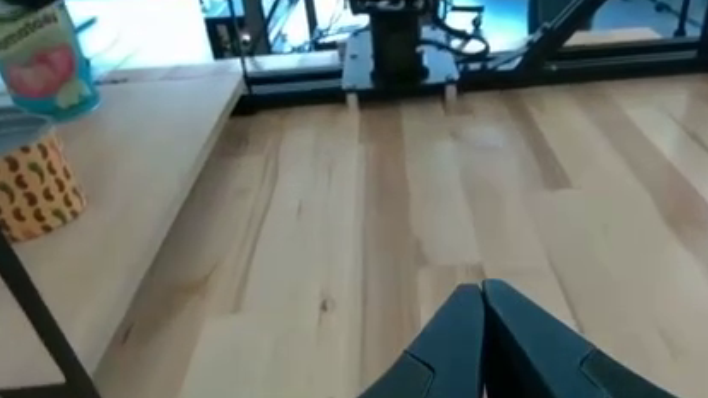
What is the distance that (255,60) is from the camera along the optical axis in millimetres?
721

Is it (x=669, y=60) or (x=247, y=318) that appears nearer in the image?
(x=247, y=318)

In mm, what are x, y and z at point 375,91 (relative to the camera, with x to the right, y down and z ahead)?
(25, -117, 607)

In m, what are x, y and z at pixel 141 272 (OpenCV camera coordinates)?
(-0.121, 0.043, 0.336)

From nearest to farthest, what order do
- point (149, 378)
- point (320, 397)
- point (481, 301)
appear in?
1. point (481, 301)
2. point (320, 397)
3. point (149, 378)

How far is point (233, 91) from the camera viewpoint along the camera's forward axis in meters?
0.56

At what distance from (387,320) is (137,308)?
161 mm

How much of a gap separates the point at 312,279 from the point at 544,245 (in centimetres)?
16.0

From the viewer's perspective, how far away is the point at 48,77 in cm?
51.2

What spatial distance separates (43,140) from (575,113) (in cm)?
45.1

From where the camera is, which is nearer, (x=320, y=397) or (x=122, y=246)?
(x=320, y=397)

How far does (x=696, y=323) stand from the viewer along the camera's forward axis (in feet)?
0.96

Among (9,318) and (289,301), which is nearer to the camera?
(9,318)

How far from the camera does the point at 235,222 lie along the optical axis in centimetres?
44.1

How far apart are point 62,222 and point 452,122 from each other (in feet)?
1.14

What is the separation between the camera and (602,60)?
23.97 inches

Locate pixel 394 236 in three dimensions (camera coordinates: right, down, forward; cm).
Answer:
(3.0, 2.7, 40.0)

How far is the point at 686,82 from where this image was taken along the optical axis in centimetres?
57.8

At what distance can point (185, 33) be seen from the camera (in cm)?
338.9

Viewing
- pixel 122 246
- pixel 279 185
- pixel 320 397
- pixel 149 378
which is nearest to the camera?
pixel 320 397

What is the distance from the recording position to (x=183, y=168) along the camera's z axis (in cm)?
42.8

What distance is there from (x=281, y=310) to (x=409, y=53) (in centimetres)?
35.3

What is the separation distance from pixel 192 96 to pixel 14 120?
0.18 metres
